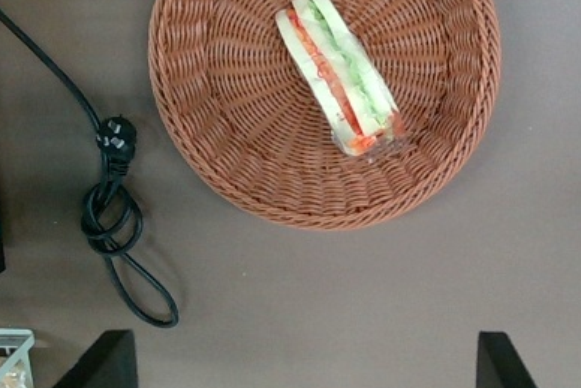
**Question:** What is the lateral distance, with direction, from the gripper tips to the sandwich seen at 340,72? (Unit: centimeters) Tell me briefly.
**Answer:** Something like 0.3cm right.

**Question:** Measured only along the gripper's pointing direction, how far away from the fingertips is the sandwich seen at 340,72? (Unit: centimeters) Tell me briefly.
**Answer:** 29.4cm forward.

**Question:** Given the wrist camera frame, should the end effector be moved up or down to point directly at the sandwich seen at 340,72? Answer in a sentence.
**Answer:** Nudge it up.

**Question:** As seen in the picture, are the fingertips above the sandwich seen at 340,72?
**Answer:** No.

